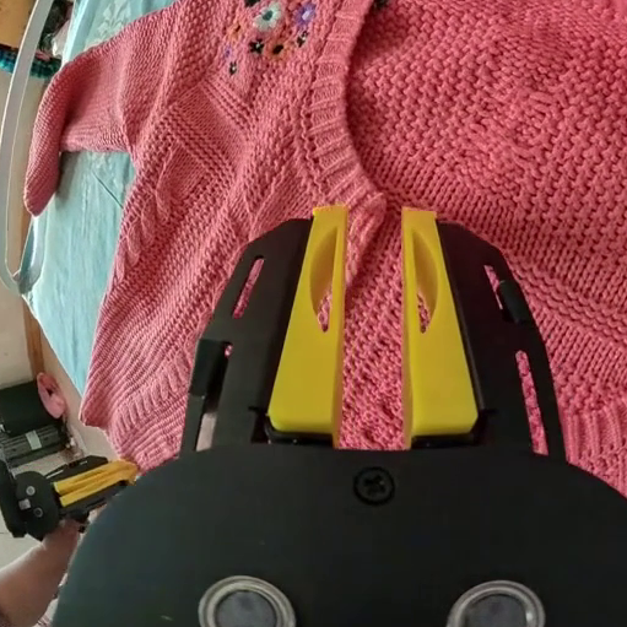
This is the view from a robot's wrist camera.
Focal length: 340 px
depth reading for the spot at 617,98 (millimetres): 83
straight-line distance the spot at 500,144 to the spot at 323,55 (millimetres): 102
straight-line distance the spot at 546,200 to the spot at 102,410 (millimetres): 483
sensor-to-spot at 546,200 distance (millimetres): 115
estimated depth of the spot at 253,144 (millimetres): 183
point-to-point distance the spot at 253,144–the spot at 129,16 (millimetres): 297
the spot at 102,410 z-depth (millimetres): 391
